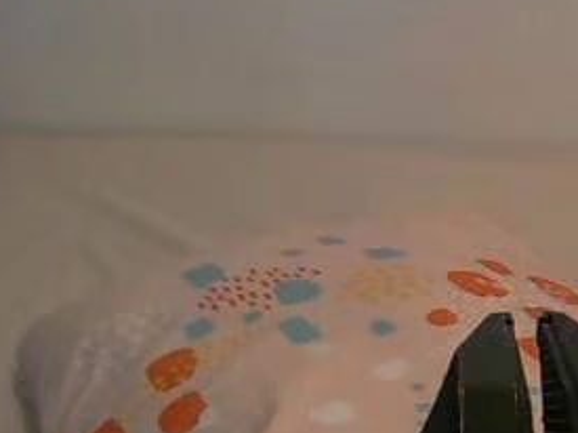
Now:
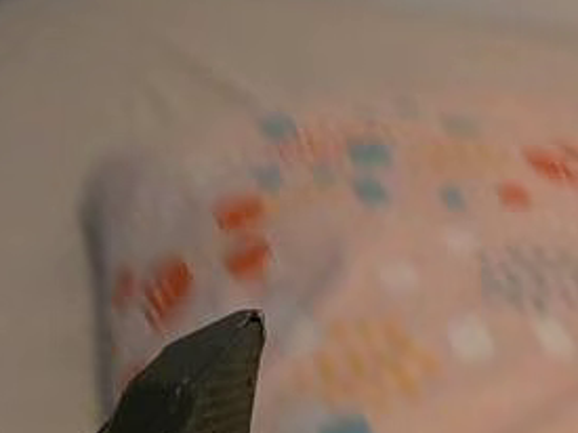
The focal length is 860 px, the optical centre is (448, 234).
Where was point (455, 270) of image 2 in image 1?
[389, 400]
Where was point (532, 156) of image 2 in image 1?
[457, 274]
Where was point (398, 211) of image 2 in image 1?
[329, 347]
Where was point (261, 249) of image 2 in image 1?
[196, 403]
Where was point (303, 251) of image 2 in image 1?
[238, 400]
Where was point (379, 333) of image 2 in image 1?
out of view
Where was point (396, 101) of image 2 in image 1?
[322, 236]
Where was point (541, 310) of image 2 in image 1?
hidden
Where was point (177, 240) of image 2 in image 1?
[112, 404]
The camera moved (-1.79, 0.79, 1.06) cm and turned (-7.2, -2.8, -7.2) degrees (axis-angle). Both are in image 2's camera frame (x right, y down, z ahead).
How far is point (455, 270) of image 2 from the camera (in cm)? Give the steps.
Same point in image 1: (389, 400)
Lens distortion: small
Corrected for the turn = (389, 400) rotated by (7.2, 2.8, 7.2) degrees = (418, 284)
Shift in x = 418 - 455 = -37 px
Pixels from centre = 418 - 448 = -30 px
Depth = (focal length * move right - pixels from centre * move ahead) / shift = (860 * (-1.79) - (-30) * 1.06) / (-37) = (-1539.4 - (-31.8)) / (-37) = -1507.6 / (-37) = 40.7 cm
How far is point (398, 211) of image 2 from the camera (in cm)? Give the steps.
Same point in image 1: (329, 347)
Lens distortion: small
Corrected for the turn = (329, 347) rotated by (7.2, 2.8, 7.2) degrees = (366, 225)
Shift in x = 366 - 398 = -32 px
Pixels from centre = 366 - 448 = -82 px
Depth = (focal length * move right - pixels from centre * move ahead) / shift = (860 * (-1.79) - (-82) * 1.06) / (-32) = (-1539.4 - (-86.92)) / (-32) = -1452.48 / (-32) = 45.4 cm
